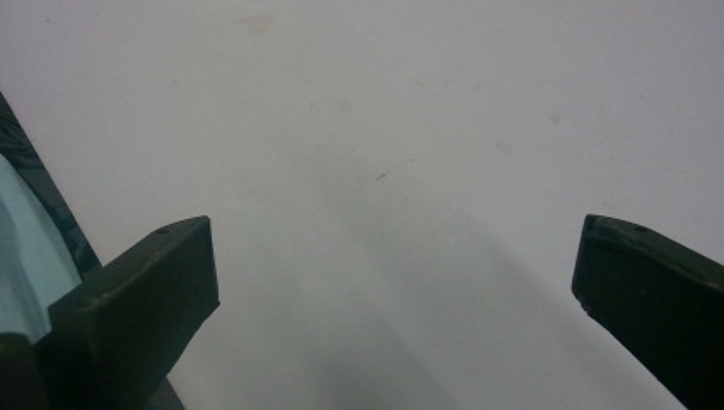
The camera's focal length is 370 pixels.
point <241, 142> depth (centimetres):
20.7
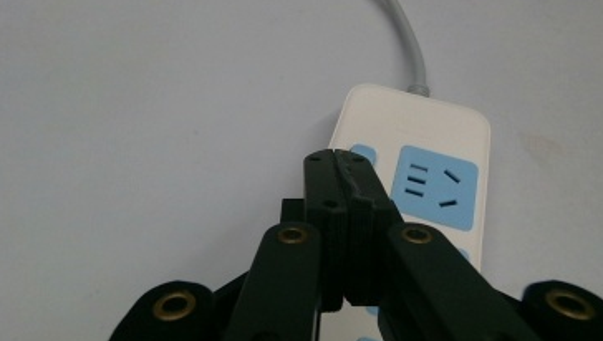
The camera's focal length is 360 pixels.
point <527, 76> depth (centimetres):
22.5
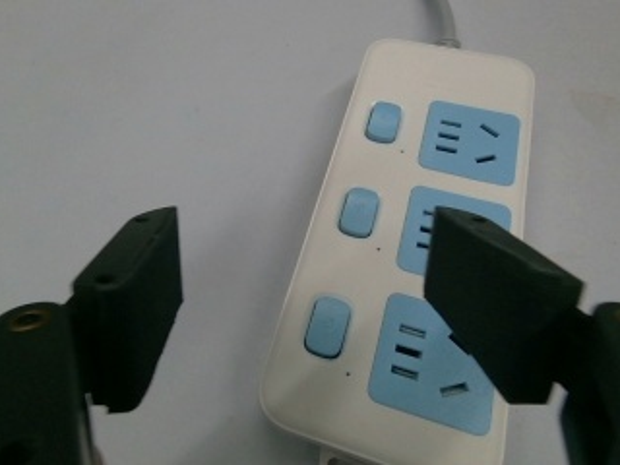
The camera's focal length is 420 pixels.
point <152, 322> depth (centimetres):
8.0
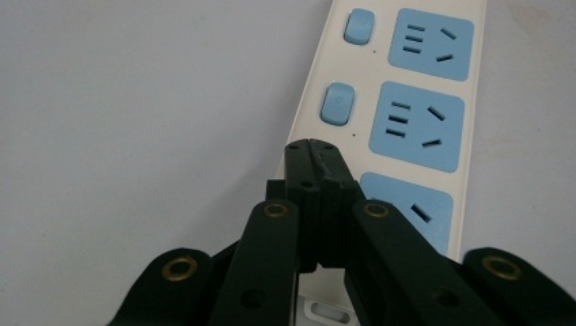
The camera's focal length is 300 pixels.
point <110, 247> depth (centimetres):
13.3
